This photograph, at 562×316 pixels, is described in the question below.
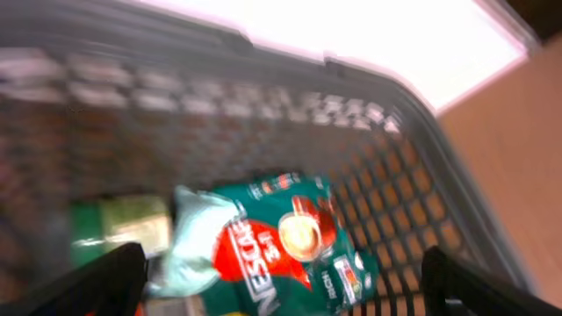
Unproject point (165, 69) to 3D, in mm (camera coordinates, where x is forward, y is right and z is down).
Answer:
(200, -83, -63)

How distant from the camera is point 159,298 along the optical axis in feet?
0.96

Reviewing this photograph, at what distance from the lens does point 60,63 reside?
16.8cm

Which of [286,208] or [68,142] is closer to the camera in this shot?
[68,142]

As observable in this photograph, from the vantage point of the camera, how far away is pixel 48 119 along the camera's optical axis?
19.8 cm

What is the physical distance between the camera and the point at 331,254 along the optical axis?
327 millimetres

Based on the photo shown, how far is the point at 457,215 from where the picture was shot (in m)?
0.31

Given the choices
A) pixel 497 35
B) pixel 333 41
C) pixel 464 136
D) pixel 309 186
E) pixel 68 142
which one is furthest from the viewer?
pixel 464 136

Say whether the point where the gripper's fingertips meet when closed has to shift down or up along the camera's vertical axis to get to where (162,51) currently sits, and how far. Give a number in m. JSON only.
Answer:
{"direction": "up", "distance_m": 0.104}

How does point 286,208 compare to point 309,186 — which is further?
point 309,186

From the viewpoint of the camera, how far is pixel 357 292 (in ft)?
1.02

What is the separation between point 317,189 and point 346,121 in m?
0.11

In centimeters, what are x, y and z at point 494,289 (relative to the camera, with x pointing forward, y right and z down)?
(6.4, 4.8, 3.0)

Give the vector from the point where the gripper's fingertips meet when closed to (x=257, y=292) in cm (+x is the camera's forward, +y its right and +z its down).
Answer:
(21.5, -2.7, 11.3)

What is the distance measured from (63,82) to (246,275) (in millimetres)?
249

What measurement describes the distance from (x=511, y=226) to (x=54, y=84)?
3.128 ft

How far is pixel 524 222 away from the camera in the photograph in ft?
2.35

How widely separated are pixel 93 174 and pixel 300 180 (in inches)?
9.81

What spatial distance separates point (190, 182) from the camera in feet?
1.16

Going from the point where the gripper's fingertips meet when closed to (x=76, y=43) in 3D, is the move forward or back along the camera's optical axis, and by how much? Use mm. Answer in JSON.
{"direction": "forward", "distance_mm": 67}

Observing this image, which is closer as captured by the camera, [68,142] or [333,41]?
[68,142]

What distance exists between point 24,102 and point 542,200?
956 mm

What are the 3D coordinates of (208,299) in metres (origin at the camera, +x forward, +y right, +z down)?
(0.311, -0.082, 0.155)

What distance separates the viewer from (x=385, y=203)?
1.225 feet

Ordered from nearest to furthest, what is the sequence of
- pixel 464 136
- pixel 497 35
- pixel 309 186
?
pixel 309 186 → pixel 497 35 → pixel 464 136

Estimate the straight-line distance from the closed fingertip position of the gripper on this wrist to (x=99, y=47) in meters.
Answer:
0.17

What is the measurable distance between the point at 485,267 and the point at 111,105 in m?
0.37
